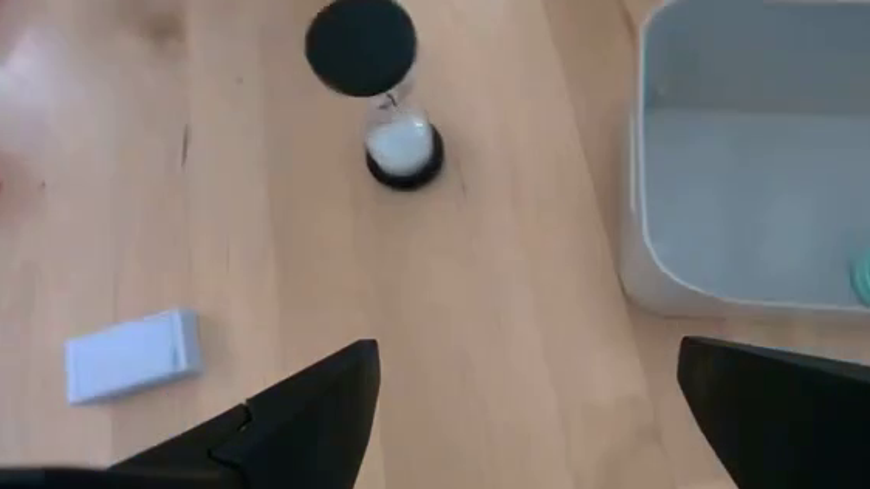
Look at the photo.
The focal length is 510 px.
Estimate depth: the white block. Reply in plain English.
26.0 centimetres from the camera.
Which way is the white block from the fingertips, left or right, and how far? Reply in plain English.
About 19.3 centimetres left, I think.
